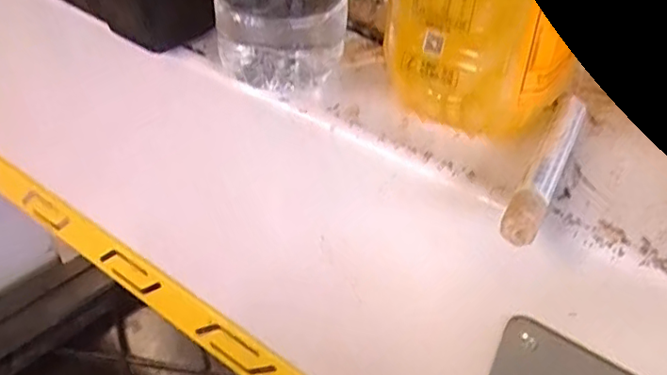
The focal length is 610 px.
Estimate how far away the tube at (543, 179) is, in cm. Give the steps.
Edge pixels: (581, 100), (510, 243)
Physical size ≈ 6.4 cm
Size in pixels = √((581 - 510)² + (243 - 100)²) = 160 px
Distance from the camera = focal length · physical size / size in pixels = 610 · 6.4 / 160 = 24.4 cm
